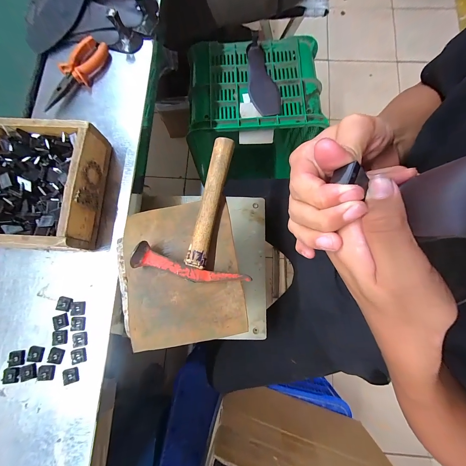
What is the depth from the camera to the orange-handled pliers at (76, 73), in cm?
39.0
